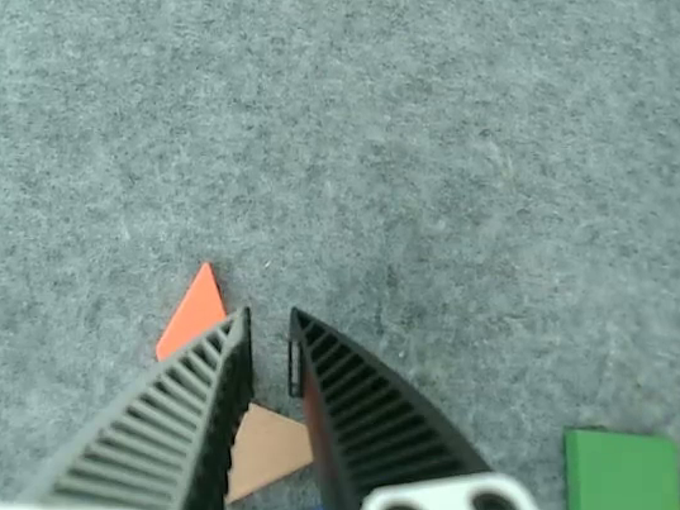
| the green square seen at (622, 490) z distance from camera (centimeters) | 19.2 |
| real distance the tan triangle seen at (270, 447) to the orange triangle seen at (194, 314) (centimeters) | 4.9 |
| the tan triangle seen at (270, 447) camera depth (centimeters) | 17.6 |
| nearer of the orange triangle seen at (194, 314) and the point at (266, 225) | orange triangle seen at (194, 314) |
